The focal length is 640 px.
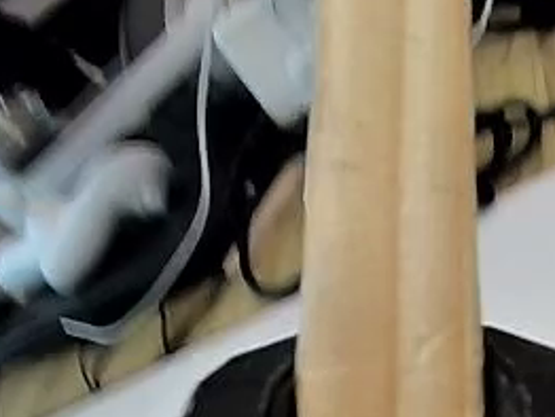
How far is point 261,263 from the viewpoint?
1.436 feet

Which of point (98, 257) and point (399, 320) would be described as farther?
point (98, 257)

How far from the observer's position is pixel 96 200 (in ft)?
1.77

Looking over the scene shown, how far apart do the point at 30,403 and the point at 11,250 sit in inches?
5.75

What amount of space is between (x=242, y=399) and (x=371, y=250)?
25mm

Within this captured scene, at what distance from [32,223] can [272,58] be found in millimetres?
252

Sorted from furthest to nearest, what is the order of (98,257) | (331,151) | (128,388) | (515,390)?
(98,257) → (128,388) → (331,151) → (515,390)

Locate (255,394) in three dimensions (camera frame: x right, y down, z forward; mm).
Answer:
(-3, 22, 74)

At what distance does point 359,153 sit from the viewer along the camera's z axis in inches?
3.65

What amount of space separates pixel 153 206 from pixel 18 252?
13.9cm

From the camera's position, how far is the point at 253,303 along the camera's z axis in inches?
16.25

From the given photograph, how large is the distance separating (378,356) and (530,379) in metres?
0.02

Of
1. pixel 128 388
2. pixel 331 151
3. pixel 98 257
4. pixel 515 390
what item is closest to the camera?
pixel 515 390

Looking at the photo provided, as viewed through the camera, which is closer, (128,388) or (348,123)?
(348,123)

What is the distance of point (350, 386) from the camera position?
73mm

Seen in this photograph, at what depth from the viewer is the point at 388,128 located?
94 millimetres

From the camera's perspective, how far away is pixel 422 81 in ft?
0.32

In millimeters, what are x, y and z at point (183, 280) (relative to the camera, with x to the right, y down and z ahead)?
(-68, 54, 490)

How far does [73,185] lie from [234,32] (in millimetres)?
200

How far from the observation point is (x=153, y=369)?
0.42 meters

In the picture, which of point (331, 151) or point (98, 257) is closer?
point (331, 151)

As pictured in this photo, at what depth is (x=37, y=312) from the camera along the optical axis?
1.923ft

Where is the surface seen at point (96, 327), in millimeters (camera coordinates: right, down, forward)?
(-135, 92, 513)
